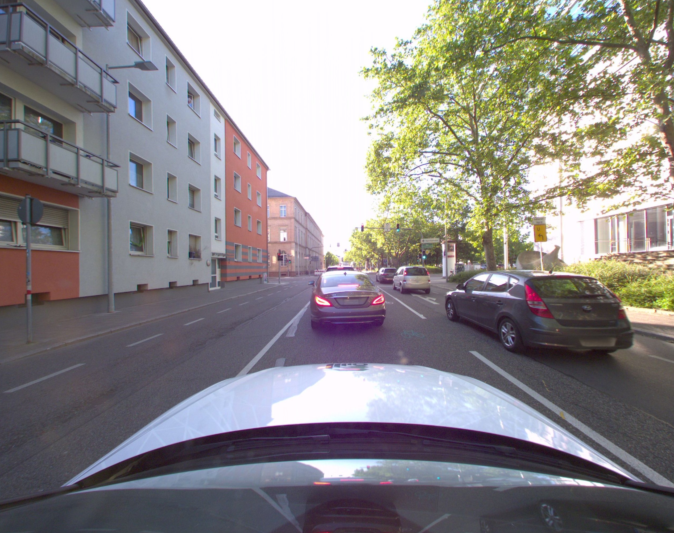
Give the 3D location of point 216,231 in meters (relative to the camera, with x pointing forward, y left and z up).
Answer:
(17.84, 8.20, 2.36)

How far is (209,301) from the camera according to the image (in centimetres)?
1243

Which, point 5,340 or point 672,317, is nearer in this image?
point 5,340

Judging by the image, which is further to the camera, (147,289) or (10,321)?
(147,289)

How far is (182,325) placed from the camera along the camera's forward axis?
24.5 feet

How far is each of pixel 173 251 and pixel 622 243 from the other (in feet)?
96.0

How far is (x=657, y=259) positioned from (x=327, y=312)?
19.1 metres

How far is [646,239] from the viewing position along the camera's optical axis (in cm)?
1823

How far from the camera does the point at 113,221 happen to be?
31.8 feet

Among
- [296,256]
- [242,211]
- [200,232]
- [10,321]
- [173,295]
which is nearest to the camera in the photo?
[10,321]

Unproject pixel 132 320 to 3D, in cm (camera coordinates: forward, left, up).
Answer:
(818, 635, -166)

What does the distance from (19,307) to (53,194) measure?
3.22 meters

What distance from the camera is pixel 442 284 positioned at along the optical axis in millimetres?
20659

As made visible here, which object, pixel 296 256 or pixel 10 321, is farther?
pixel 296 256

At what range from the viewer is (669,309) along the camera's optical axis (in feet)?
22.7

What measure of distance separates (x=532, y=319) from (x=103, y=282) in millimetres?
12448

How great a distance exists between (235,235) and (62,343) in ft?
48.8

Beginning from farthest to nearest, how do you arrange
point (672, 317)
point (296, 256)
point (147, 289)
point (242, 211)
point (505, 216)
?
point (296, 256) → point (242, 211) → point (505, 216) → point (147, 289) → point (672, 317)

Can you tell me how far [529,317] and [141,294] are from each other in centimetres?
1340

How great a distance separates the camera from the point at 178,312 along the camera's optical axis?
974 centimetres

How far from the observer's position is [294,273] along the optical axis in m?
44.7

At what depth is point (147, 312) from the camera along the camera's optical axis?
31.4 feet

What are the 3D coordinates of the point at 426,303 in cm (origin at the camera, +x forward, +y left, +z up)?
(1058, -372, -152)
